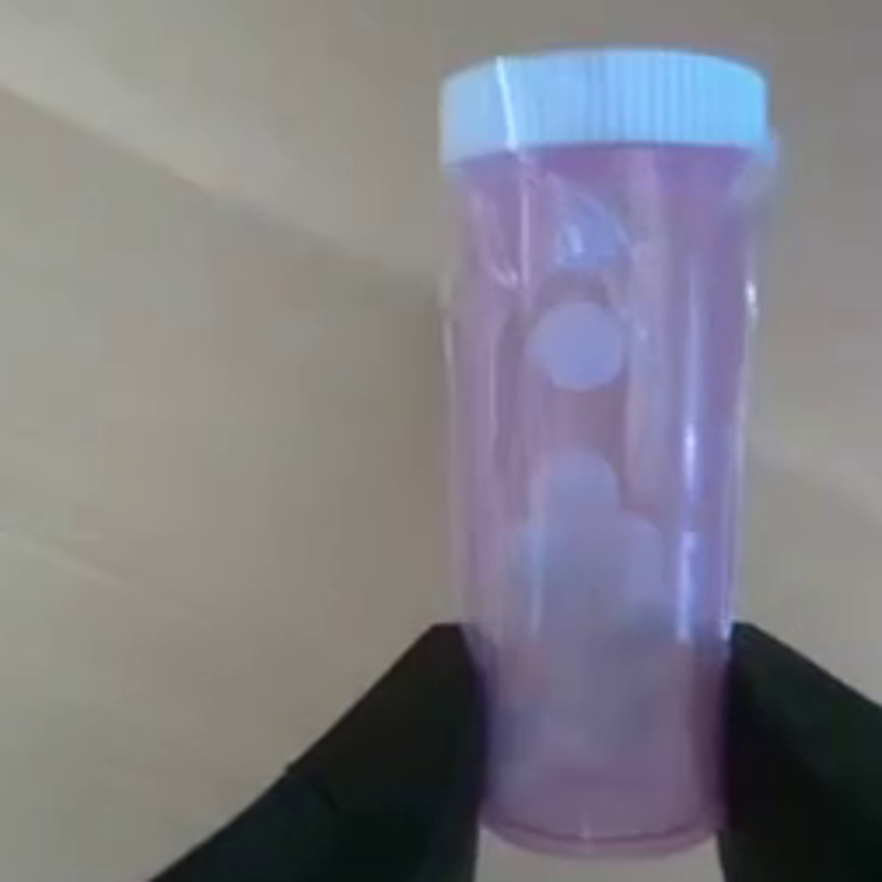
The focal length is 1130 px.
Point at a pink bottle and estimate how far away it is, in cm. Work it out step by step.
Pixel: (607, 141)
Endpoints: (607, 50), (607, 852)
Apparent size = 852 - 50 = 802 px
Real size ≈ 6.4 cm
Depth = focal length * real size / apparent size = 1130 * 6.4 / 802 = 9.0 cm
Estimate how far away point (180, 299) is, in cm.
13.7
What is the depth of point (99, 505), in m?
0.136
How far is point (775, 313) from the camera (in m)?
0.142
